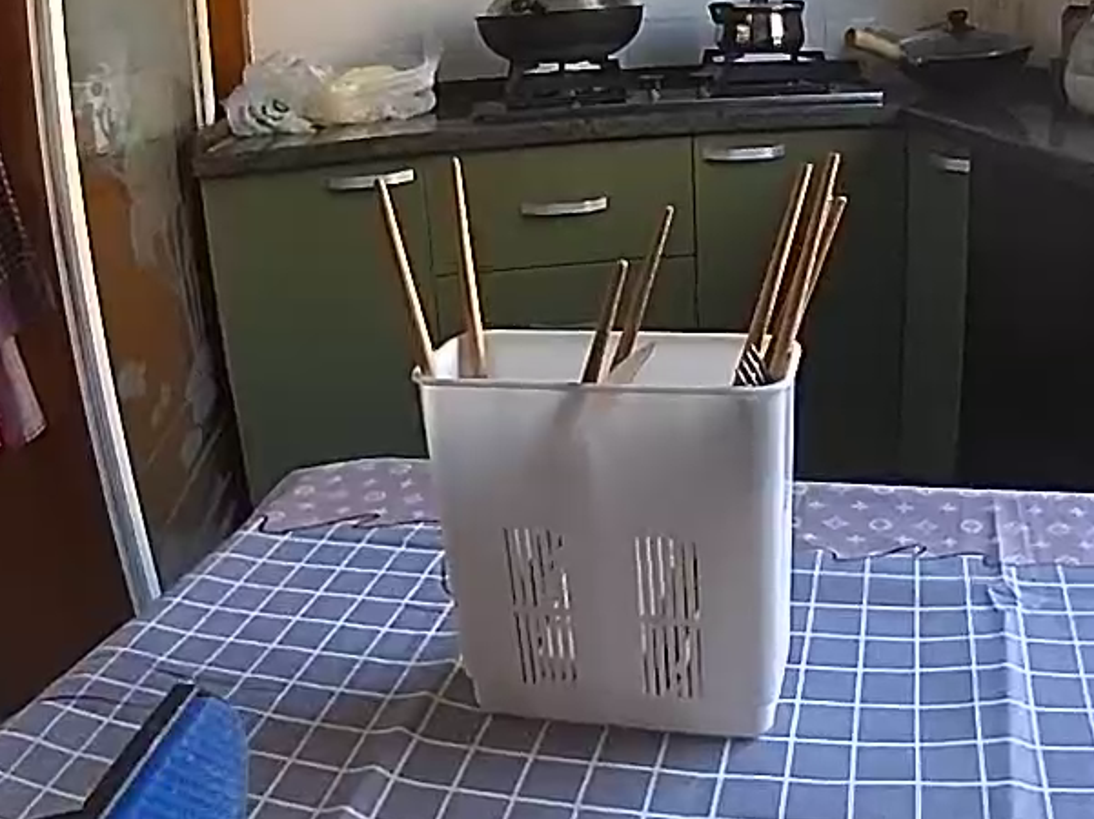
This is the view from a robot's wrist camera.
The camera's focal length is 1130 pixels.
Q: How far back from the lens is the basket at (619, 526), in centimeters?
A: About 42.4 centimeters.
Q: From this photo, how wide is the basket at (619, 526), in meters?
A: That'd be about 0.138 meters.
